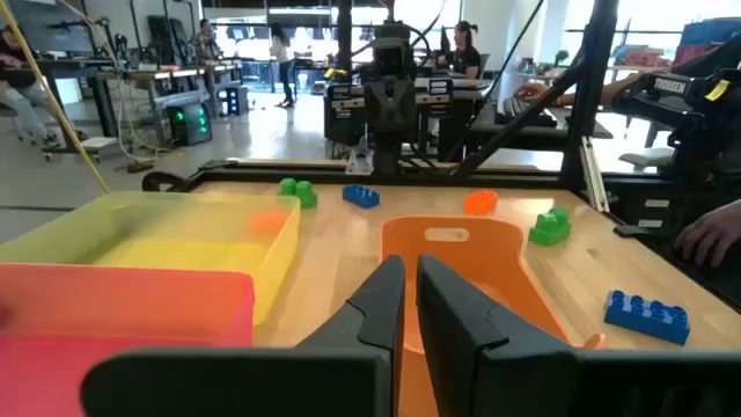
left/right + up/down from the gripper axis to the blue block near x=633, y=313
right 0.234m, down 0.153m
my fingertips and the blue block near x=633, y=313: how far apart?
roughly 0.343m
